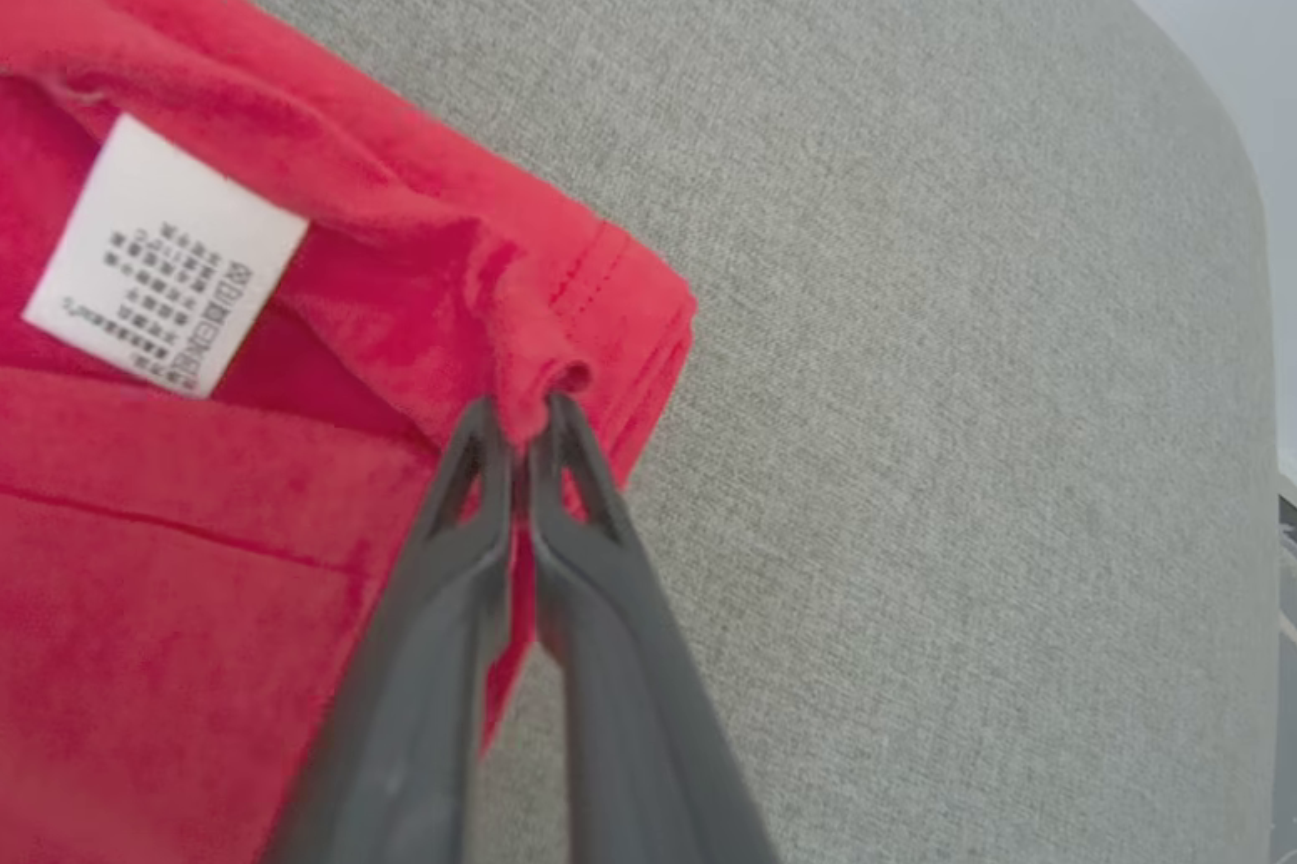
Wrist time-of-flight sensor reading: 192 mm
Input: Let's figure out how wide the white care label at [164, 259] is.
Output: 1.1 inches
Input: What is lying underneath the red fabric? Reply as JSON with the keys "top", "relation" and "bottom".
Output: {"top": "red fabric", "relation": "on", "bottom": "grey woven surface"}
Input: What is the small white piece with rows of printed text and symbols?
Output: It is a care label sewn into a piece of clothing.
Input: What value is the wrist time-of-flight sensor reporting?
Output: 192 mm
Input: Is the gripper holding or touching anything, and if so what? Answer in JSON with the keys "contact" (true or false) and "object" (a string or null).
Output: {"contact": true, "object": "red cloth"}
